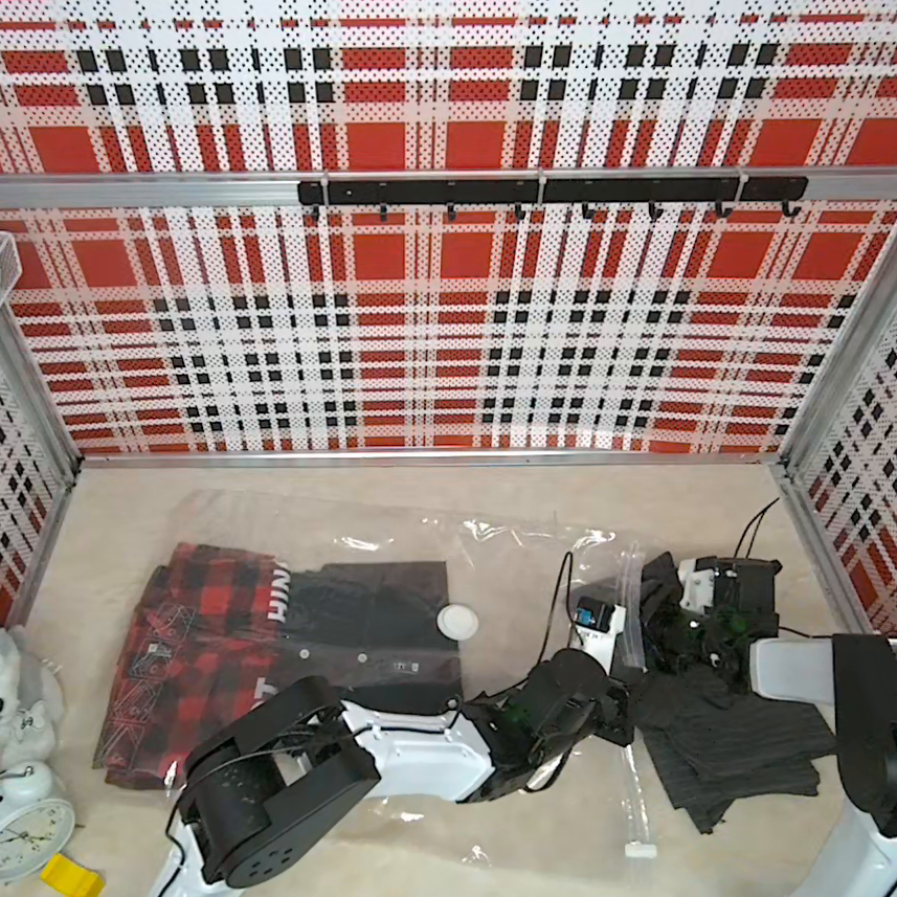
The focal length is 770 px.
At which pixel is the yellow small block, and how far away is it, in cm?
(85, 886), 80.8 cm
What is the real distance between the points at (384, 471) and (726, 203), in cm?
60.6
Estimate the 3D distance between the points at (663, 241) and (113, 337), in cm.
77.4
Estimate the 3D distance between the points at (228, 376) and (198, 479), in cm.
17.7
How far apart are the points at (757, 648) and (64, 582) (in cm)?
91.1
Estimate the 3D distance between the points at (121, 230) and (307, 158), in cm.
25.9
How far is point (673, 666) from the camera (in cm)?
89.8
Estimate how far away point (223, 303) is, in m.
1.070
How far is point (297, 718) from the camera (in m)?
0.536
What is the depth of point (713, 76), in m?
0.839
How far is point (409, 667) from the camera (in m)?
0.973
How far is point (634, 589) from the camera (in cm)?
94.1
